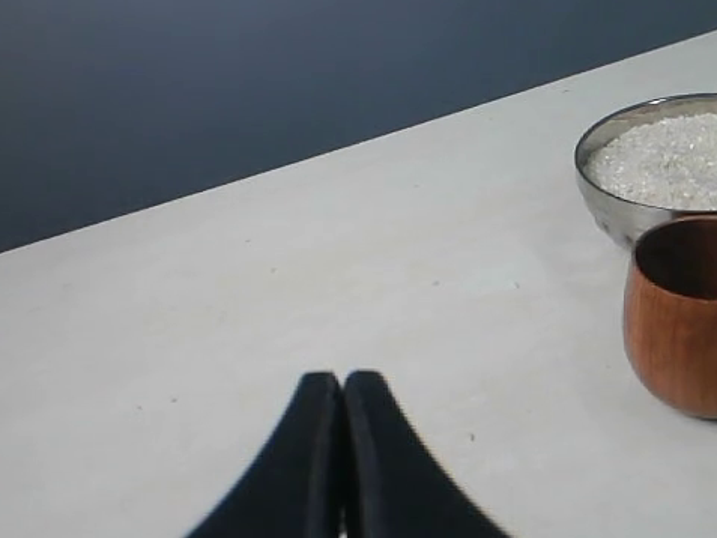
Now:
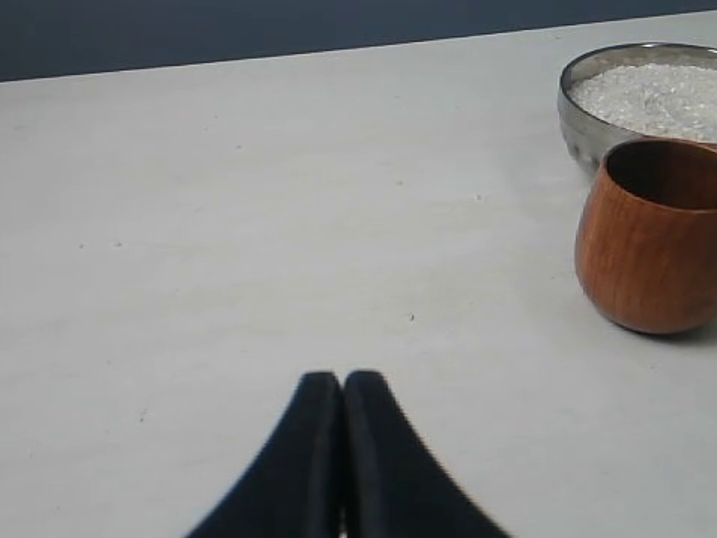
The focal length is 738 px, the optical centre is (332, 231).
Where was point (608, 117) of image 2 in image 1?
[630, 193]
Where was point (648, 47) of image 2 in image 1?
[657, 103]
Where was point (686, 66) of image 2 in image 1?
[701, 115]
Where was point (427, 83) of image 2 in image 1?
[446, 165]
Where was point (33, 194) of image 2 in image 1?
[87, 357]
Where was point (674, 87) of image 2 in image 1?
[692, 143]
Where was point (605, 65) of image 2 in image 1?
[618, 125]
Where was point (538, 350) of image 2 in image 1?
[607, 456]
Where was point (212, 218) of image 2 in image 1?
[259, 355]
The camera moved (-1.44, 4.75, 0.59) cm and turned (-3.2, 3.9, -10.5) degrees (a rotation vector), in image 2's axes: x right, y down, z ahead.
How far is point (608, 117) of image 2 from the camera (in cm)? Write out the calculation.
In image 1: (630, 193)
Lens distortion: small
Without the rotation = (630, 193) rotated by (3.2, -3.9, 10.5) degrees = (580, 202)
Disparity in y = 202 - 117 = 85 px
Pixels from centre = 202 - 231 = -29 px
Depth = (focal length * move down - pixels from centre * move ahead) / disparity = (738 * 4.75 - (-29) * 0.59) / 85 = (3505.5 - (-17.11)) / 85 = 3522.61 / 85 = 41.4 cm
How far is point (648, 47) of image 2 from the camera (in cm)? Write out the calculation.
In image 1: (657, 103)
Lens distortion: small
Without the rotation = (657, 103) rotated by (3.2, -3.9, 10.5) degrees = (623, 121)
Disparity in y = 121 - 47 = 74 px
Pixels from centre = 121 - 231 = -110 px
Depth = (focal length * move down - pixels from centre * move ahead) / disparity = (738 * 4.75 - (-110) * 0.59) / 74 = (3505.5 - (-64.9)) / 74 = 3570.4 / 74 = 48.2 cm
